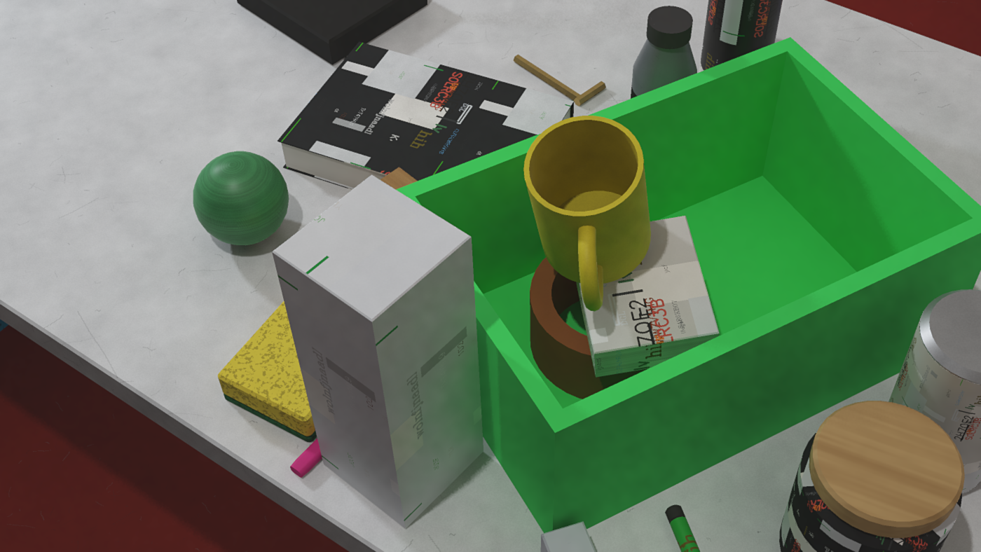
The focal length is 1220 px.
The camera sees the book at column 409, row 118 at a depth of 0.920 m.
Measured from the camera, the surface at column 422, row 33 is 1.033 m away.
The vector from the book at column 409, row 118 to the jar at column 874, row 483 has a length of 0.455 m.
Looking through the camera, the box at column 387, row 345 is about 0.596 m away.
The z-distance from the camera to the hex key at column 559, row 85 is 0.974 m.
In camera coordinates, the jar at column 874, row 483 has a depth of 0.621 m.
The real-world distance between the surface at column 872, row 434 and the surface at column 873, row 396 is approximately 0.143 m.
